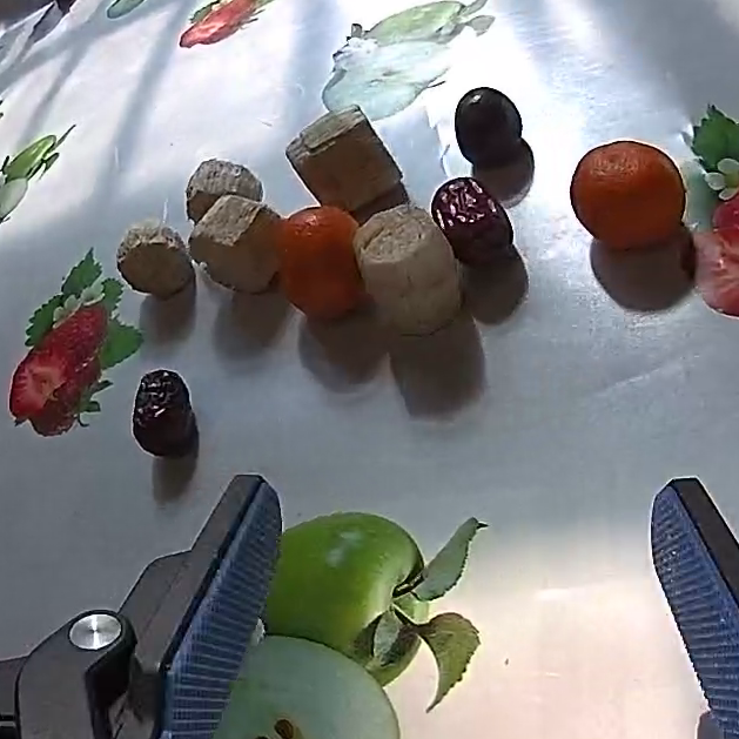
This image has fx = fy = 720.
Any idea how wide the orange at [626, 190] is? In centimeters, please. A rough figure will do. Approximately 3 centimeters
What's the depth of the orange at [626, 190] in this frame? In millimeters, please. Approximately 187 millimeters
